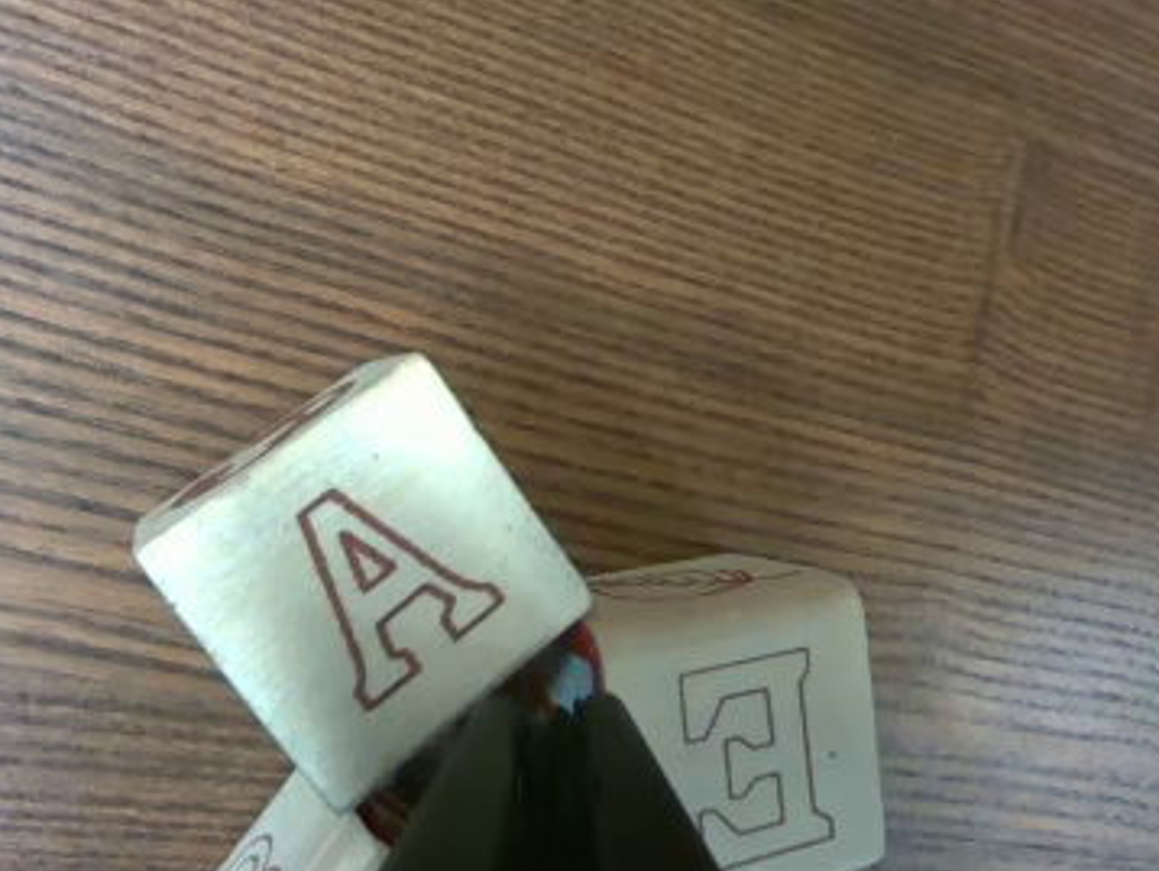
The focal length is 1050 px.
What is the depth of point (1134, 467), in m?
0.164
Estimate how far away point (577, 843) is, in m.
0.073
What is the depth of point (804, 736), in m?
0.106
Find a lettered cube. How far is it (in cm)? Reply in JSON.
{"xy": [354, 565], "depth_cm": 9.1}
